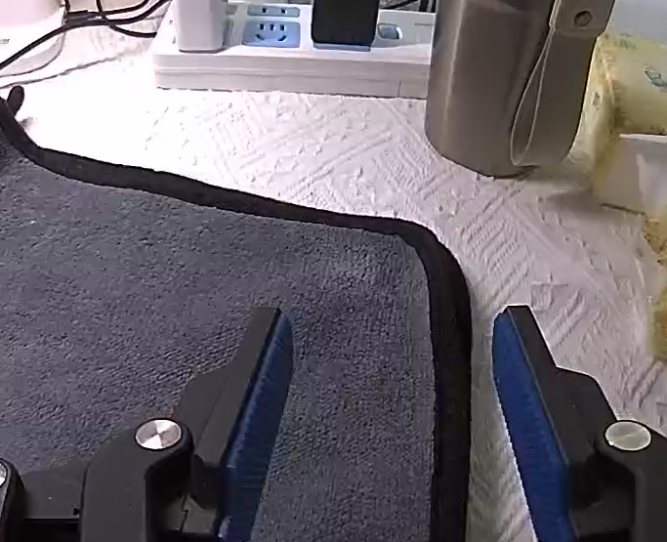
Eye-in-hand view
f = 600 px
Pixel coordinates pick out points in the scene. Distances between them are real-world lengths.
The distance of the point at (x=131, y=379) from the point at (x=4, y=312) is about 6.2 centimeters.
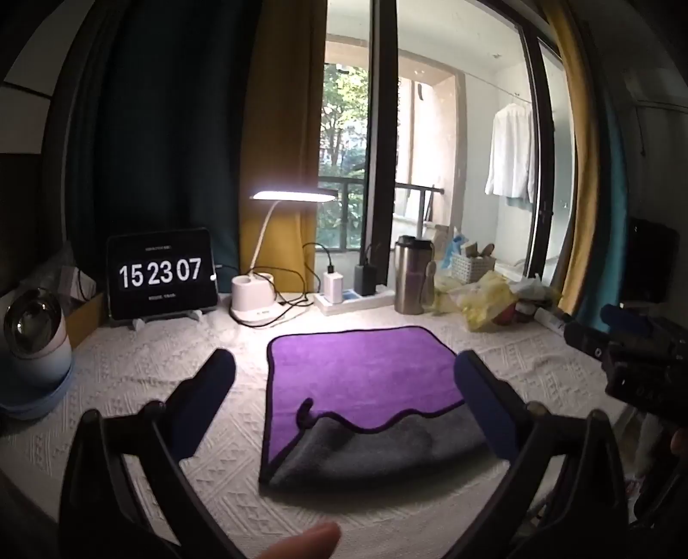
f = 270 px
The distance of the point at (x=432, y=145) from the point at (x=518, y=102) is about 107.1 centimeters.
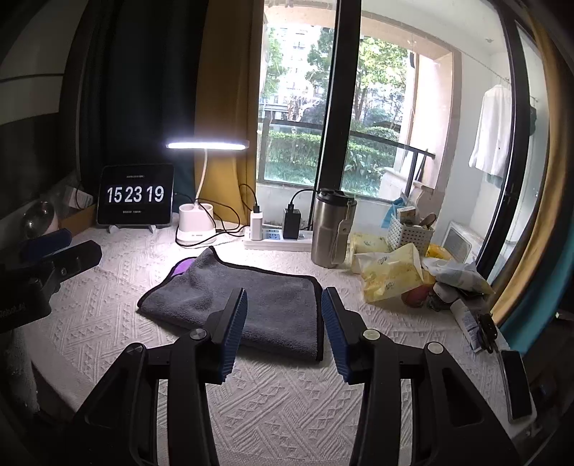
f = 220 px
The distance of the point at (x=194, y=269) from the point at (x=279, y=389) is about 25.0 centimeters.
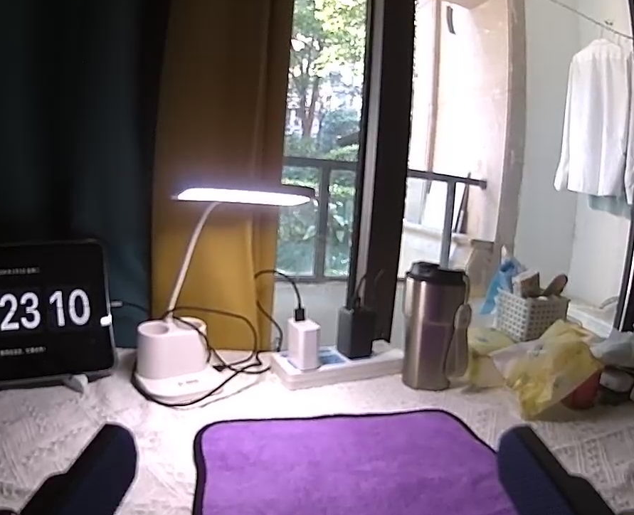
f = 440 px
The distance of the point at (x=509, y=3) from the point at (x=605, y=467) is about 256.6 centimeters.
